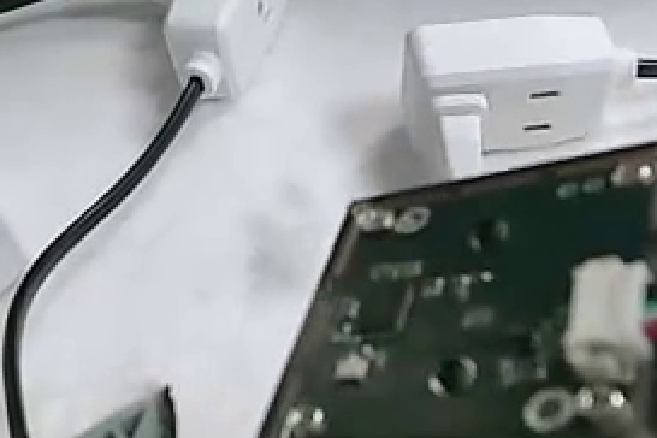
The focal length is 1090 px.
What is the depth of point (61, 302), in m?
0.25
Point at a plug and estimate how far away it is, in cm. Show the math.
Position in the image: (504, 83)
Edges: (402, 104), (615, 86)
Apparent size = sqrt((615 - 402)^2 + (104 - 86)^2) = 214 px
Actual size ≈ 4.9 cm
Distance = focal length * actual size / apparent size = 1090 * 4.9 / 214 = 25.0 cm
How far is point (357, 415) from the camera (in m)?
0.11
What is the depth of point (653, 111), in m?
0.26
